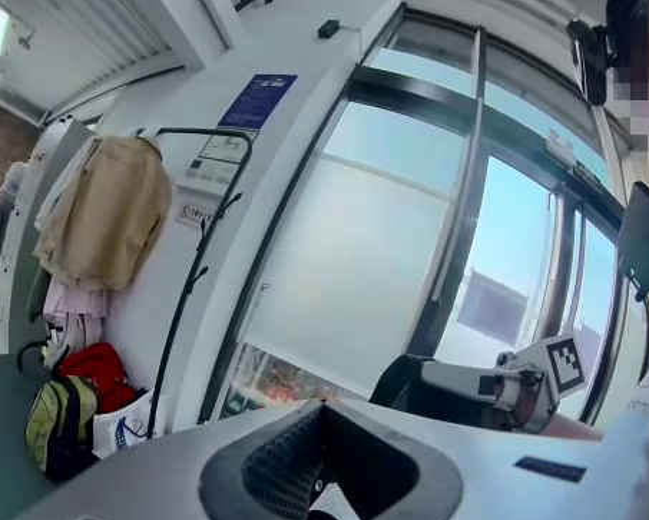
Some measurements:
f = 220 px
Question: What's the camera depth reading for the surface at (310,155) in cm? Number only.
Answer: 130.1

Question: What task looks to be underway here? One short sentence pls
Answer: It's not clear, but a device with a square black-and-white marker is over a light-coloured surface near the windows.

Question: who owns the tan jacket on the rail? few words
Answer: Can't tell from the photo.

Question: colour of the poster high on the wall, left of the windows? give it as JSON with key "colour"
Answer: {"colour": "blue"}

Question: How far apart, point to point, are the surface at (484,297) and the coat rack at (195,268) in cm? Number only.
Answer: 142.9

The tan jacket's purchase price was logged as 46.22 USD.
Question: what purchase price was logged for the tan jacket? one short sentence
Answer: The tan jacket's logged purchase price was 46.22 USD.

